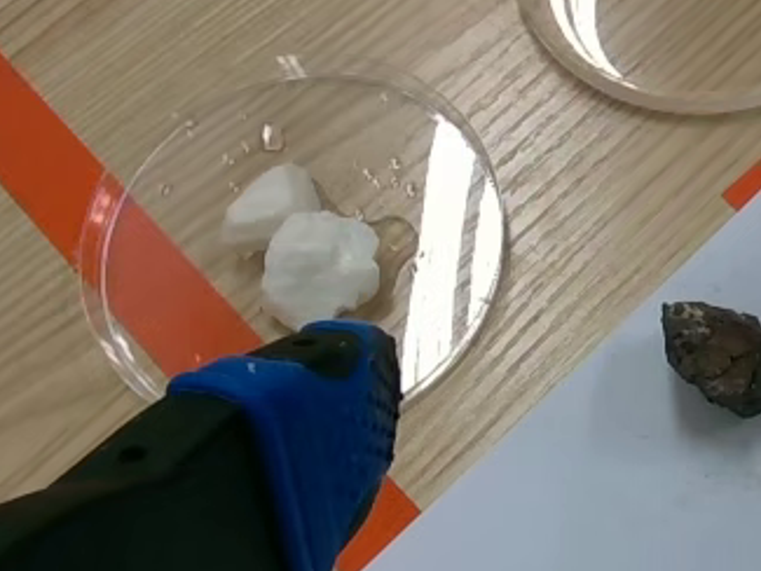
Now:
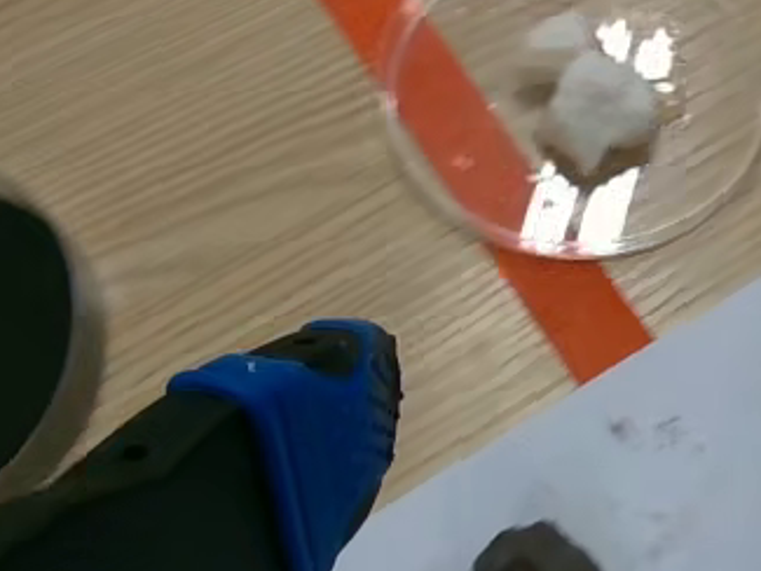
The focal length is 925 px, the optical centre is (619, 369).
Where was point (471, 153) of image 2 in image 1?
[198, 344]
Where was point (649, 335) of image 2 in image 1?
[415, 508]
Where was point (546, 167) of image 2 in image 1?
hidden
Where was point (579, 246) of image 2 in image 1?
hidden
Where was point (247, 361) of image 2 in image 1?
on the gripper
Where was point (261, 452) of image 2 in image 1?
on the gripper
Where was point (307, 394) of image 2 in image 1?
on the gripper
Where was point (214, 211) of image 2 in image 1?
out of view
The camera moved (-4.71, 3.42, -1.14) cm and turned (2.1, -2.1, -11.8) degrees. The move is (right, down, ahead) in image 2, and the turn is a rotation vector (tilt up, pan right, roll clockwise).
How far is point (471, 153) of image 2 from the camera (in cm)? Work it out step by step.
In image 1: (198, 344)
Lens distortion: small
With the camera's turn undone = (198, 344) rotated by (-2.1, 2.1, 11.8) degrees = (249, 297)
Parallax in x = 249 - 471 = -222 px
Pixels from centre = 249 - 619 = -370 px
Depth = (focal length * move right - pixels from centre * move ahead) / parallax = (925 * (-4.71) - (-370) * (-1.14)) / (-222) = (-4356.75 - 421.8) / (-222) = -4778.55 / (-222) = 21.5 cm
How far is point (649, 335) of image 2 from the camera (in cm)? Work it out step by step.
In image 1: (415, 508)
Lens distortion: small
With the camera's turn undone = (415, 508) rotated by (-2.1, 2.1, 11.8) degrees = (422, 500)
Parallax in x = 422 - 649 = -227 px
Pixels from centre = 422 - 619 = -197 px
Depth = (focal length * move right - pixels from centre * move ahead) / parallax = (925 * (-4.71) - (-197) * (-1.14)) / (-227) = (-4356.75 - 224.58) / (-227) = -4581.33 / (-227) = 20.2 cm
